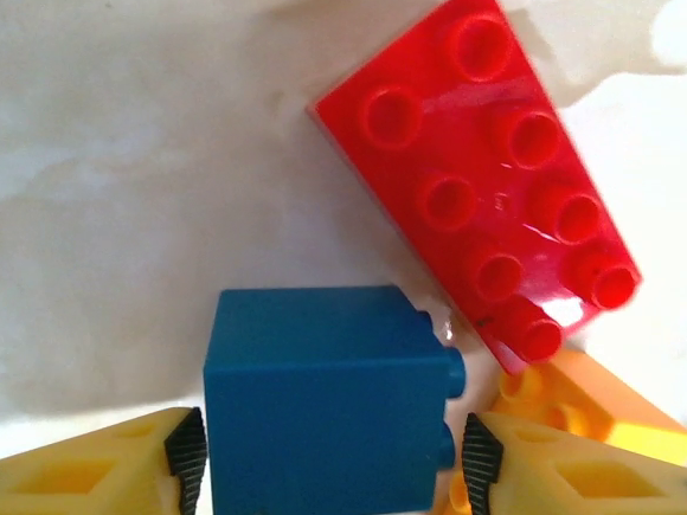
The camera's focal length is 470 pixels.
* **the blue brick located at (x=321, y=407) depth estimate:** 72 mm
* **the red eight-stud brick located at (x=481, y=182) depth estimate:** 79 mm
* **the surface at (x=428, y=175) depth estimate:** 76 mm
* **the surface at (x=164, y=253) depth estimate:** 93 mm
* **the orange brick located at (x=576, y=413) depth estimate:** 90 mm
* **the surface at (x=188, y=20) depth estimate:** 81 mm
